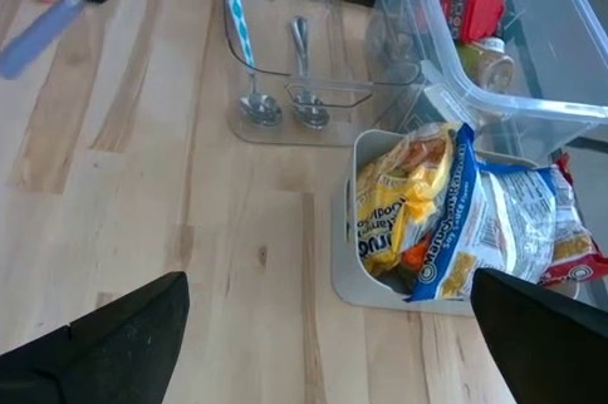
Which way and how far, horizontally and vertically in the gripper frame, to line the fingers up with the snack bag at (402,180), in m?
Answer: Right: 0.07 metres, down: 0.02 metres.
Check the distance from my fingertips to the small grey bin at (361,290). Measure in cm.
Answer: Approx. 23 centimetres.
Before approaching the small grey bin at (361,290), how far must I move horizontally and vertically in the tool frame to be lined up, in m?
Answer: Right: 0.04 metres, down: 0.11 metres.
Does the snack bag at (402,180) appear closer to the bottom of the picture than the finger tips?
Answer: No.
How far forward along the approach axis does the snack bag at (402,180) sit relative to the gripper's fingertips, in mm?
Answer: Approx. 206 millimetres.
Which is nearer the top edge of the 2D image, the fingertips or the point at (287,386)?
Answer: The fingertips.
